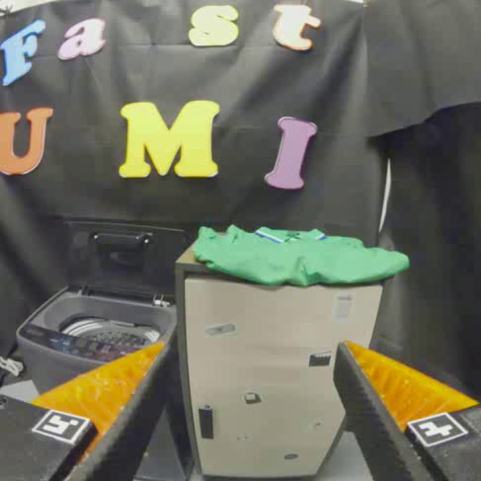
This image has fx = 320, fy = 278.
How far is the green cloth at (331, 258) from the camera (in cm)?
60.0
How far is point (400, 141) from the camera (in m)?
1.000
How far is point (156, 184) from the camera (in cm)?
110.0
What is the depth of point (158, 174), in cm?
109.3
